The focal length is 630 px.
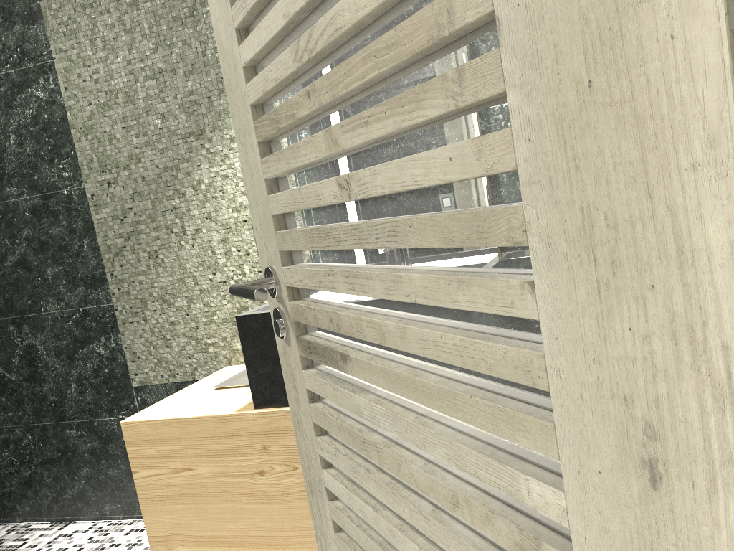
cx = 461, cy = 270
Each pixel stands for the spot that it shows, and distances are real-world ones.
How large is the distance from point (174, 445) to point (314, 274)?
4.95 ft

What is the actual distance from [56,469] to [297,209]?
2.98 metres

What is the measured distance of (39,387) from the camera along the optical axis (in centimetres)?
309

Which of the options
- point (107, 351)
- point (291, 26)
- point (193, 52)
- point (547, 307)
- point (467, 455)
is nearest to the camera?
point (547, 307)

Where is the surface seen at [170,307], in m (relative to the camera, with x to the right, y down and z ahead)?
(-1.32, 0.17, 2.84)

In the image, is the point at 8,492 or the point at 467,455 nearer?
the point at 467,455

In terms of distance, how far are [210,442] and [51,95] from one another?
1.82 metres

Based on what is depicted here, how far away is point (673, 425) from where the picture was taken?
44 cm

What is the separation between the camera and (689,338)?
42 cm

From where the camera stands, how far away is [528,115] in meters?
0.50

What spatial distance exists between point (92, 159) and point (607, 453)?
297cm

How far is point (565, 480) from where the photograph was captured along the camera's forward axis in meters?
0.56

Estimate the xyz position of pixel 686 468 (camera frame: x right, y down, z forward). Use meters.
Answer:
(0.16, 0.14, 0.44)

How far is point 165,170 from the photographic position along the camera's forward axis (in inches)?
108

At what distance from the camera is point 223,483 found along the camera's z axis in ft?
7.04

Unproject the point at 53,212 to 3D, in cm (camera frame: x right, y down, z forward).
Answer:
(-189, -27, 291)

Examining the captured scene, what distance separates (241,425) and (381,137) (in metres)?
1.65

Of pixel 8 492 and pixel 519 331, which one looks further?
pixel 8 492

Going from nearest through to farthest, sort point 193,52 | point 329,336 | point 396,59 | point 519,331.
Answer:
1. point 519,331
2. point 396,59
3. point 329,336
4. point 193,52

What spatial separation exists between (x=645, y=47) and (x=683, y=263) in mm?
140

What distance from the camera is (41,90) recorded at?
2.82m

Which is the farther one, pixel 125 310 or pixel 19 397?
pixel 19 397

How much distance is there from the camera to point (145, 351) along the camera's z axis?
2910 millimetres
